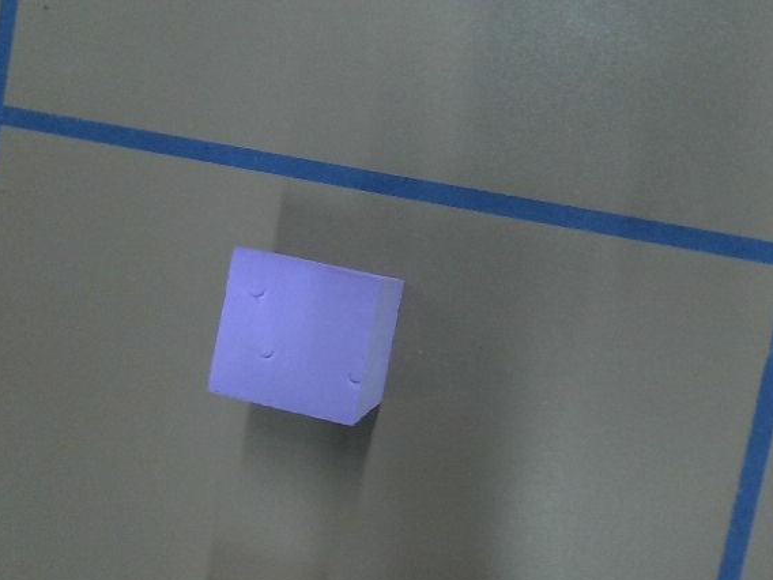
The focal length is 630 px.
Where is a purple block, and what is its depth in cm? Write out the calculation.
Location: (305, 334)
Endpoints: (290, 411), (319, 263)
Apparent span = sqrt((319 - 290)**2 + (411 - 263)**2) = 151 px
Real span ~ 6.0 cm
Depth = focal length * real span / apparent span = 630 * 6.0 / 151 = 25.0 cm
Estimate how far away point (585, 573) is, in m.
0.297
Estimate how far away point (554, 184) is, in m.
0.290
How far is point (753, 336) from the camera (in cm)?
28.3
